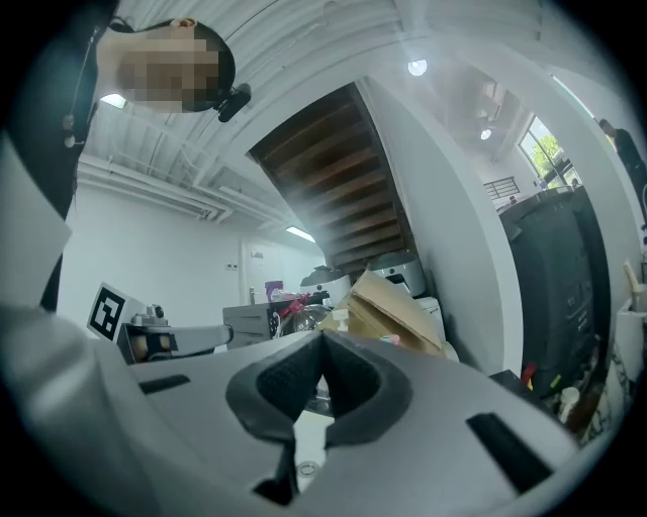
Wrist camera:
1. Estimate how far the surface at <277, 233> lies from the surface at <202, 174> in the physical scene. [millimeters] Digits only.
2102
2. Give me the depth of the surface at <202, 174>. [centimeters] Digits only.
129.0
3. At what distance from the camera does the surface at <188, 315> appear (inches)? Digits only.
61.0
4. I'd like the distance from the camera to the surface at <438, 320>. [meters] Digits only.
0.743
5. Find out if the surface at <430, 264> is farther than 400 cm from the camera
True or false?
false
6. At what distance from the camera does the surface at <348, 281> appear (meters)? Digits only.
1.501
